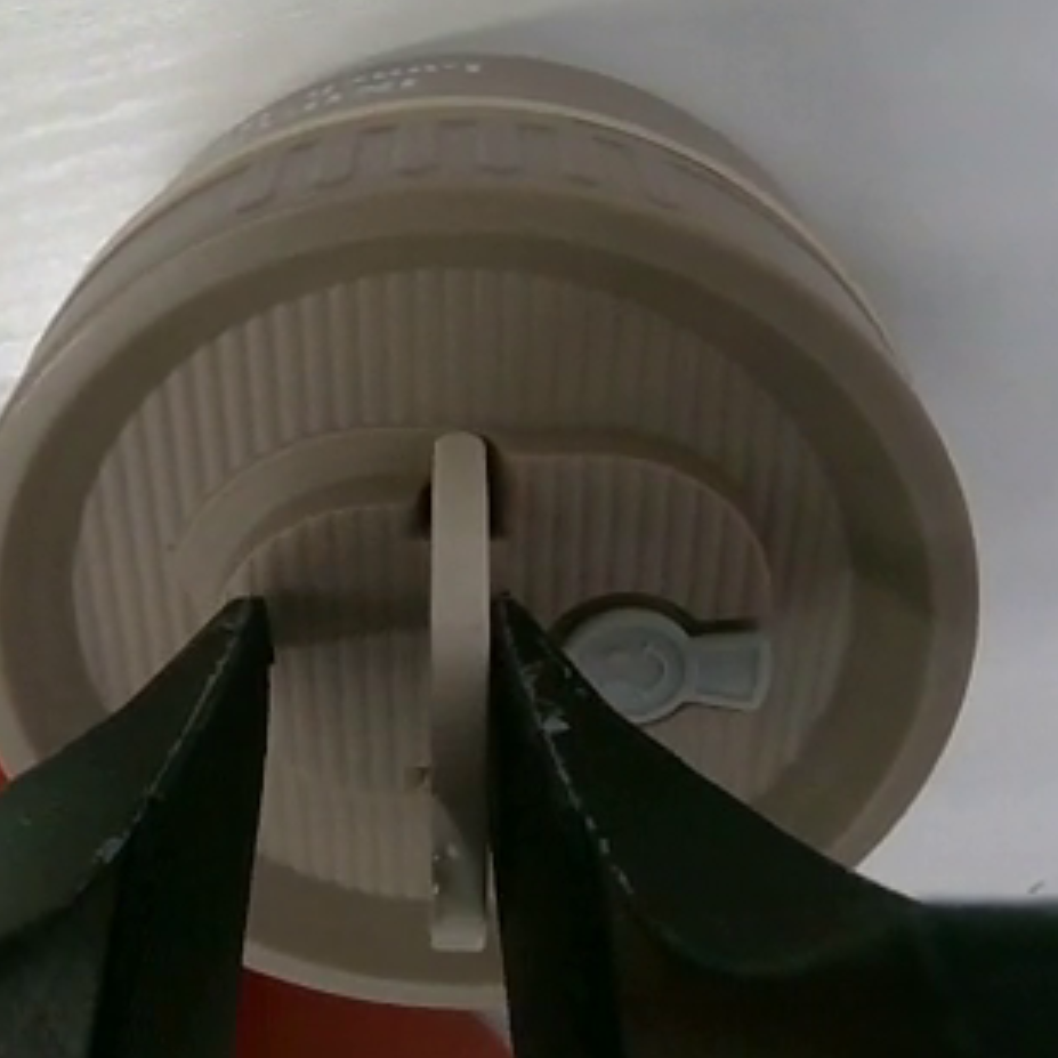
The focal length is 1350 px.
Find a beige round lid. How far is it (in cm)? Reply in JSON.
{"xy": [474, 323], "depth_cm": 13.8}
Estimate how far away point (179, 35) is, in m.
0.183
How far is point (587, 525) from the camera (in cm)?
14.8
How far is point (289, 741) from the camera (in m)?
0.163
